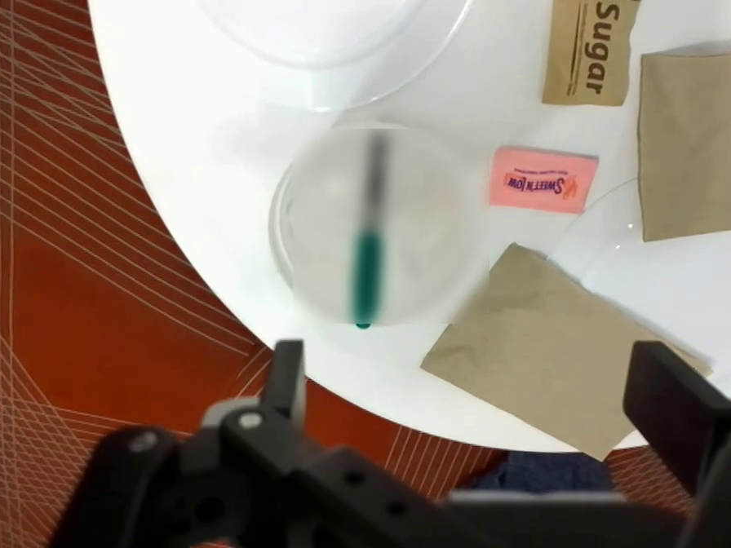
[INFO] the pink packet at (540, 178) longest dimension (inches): 2.4
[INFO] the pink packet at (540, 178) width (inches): 1.4
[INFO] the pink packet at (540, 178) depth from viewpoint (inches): 14.3
